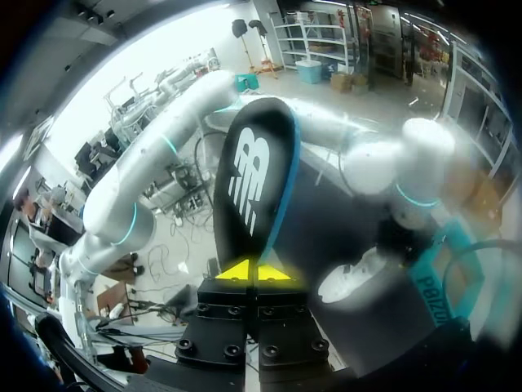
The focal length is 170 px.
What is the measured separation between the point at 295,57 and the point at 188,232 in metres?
5.185

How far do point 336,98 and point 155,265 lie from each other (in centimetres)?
379.4

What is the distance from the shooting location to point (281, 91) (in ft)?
10.347

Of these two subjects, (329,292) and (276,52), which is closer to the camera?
(329,292)

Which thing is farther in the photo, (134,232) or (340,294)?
(340,294)

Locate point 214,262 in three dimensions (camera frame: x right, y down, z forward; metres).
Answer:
(-0.373, 0.591, 1.475)

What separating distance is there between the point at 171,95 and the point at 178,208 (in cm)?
134.1

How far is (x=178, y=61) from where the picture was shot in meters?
2.440

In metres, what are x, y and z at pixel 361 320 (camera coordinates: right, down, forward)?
(0.376, 0.434, 0.411)

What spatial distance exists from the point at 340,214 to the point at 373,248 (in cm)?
21.7

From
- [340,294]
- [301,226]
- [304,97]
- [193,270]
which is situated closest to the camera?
[340,294]

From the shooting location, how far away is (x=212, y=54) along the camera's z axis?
1083 mm

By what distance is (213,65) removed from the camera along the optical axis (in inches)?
45.72

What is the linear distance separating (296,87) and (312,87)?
355 mm

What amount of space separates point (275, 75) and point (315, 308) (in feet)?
16.560

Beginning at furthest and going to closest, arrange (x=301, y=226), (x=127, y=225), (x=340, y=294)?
1. (x=301, y=226)
2. (x=340, y=294)
3. (x=127, y=225)

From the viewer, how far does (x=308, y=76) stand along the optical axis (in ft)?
9.814

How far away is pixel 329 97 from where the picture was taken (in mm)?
2614

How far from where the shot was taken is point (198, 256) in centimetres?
157.8

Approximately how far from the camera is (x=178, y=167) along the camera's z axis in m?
2.250

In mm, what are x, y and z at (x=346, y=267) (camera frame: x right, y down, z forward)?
(317, 243, 501)

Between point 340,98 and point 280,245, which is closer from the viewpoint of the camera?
point 280,245

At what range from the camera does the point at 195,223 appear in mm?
1807
